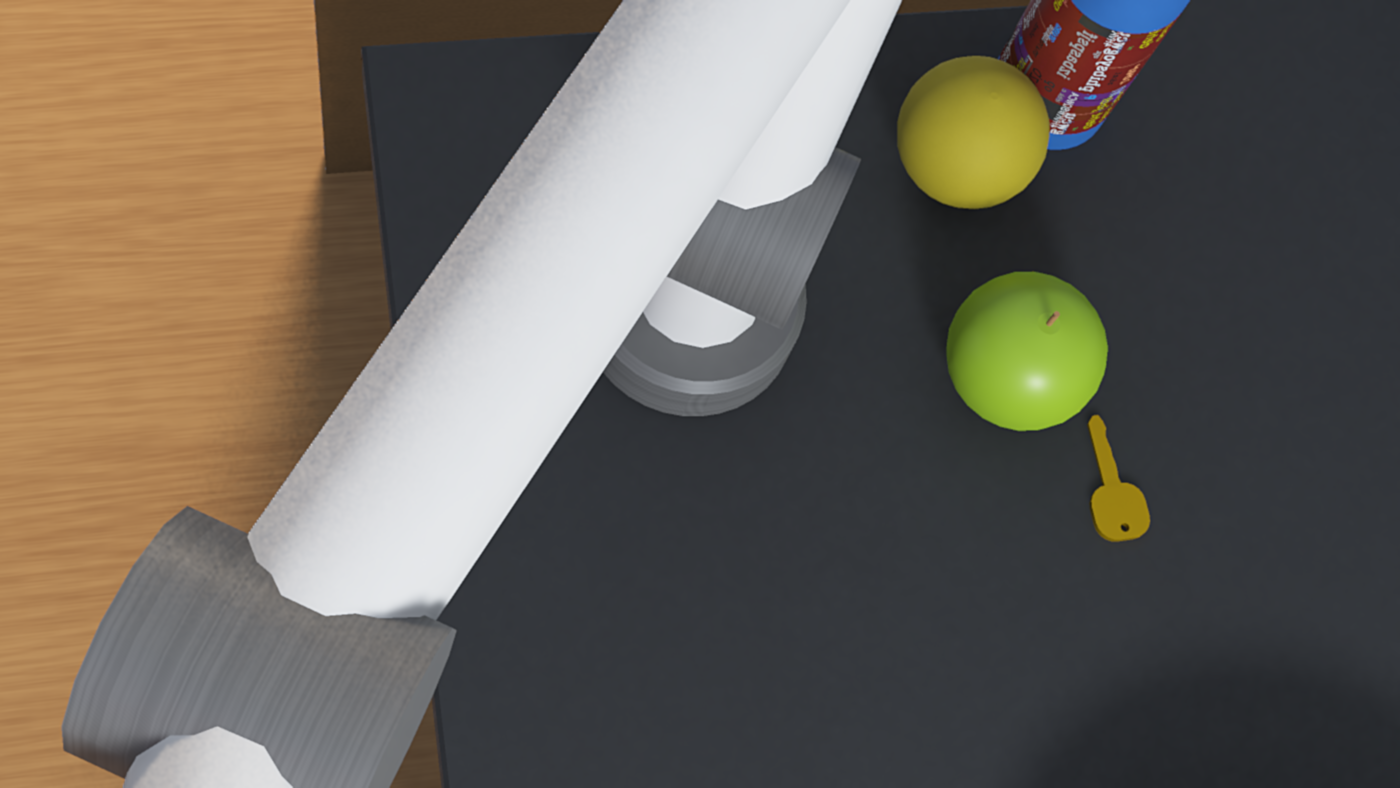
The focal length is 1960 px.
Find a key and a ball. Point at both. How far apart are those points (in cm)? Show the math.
Key: pixel (1114, 494), depth ~ 84.6 cm
Ball: pixel (973, 132), depth ~ 83.1 cm
Gap in the image plane ~ 16.7 cm
Depth gap = 84.6 - 83.1 = 1.5 cm
Straight-line distance = sqrt(gap in the image plane**2 + depth gap**2) = sqrt(16.7**2 + 1.5**2) = 16.8 cm
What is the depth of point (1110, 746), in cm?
81.0
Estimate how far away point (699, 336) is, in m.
0.797
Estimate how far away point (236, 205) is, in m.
1.638
